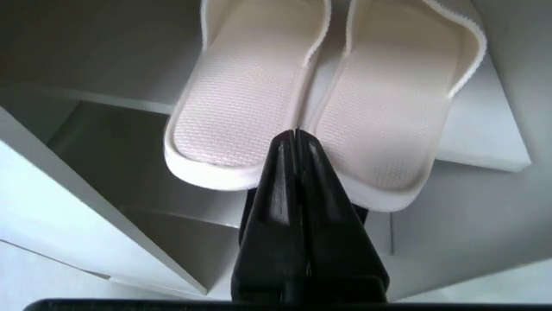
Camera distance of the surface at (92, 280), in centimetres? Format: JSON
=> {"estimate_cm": 63}
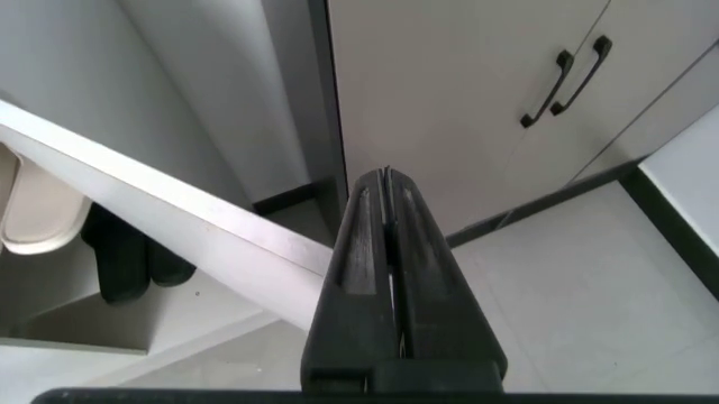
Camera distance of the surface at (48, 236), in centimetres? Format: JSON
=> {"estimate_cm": 36}
